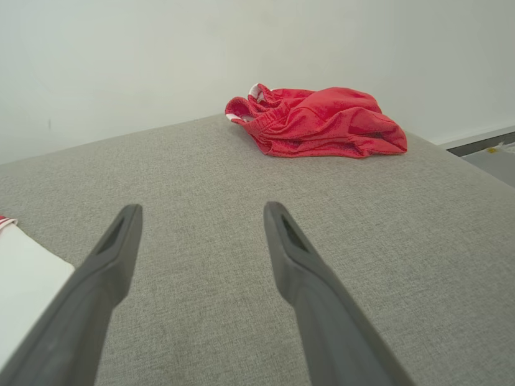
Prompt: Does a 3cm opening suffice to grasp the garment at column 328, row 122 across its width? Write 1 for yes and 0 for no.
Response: 0

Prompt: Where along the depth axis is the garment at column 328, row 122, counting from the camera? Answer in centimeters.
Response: 30.3cm.

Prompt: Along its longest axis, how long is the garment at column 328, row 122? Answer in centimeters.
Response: 18.6cm.

